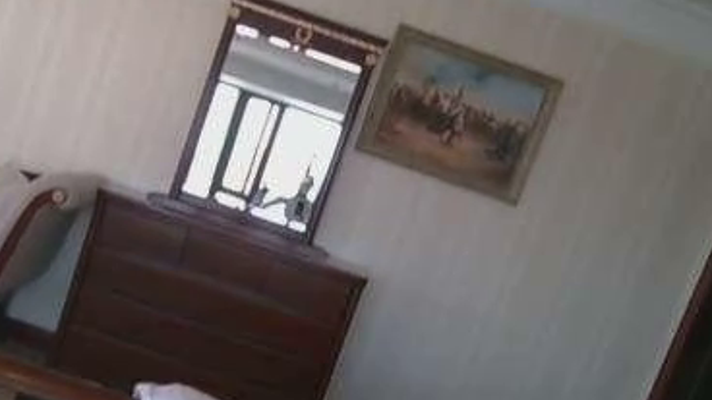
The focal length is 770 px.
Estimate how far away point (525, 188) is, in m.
3.579
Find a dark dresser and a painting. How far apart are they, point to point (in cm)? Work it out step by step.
Dark dresser: at (188, 298), depth ~ 318.1 cm
Painting: at (459, 114), depth ~ 353.5 cm
Difference across the image ~ 148.3 cm
Depth difference = 353.5 - 318.1 = 35.4 cm
Total distance = sqrt(difference across the image**2 + depth difference**2) = sqrt(148.3**2 + 35.4**2) = 152.5 cm
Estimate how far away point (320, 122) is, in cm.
352.1
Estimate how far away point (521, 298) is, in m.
3.645
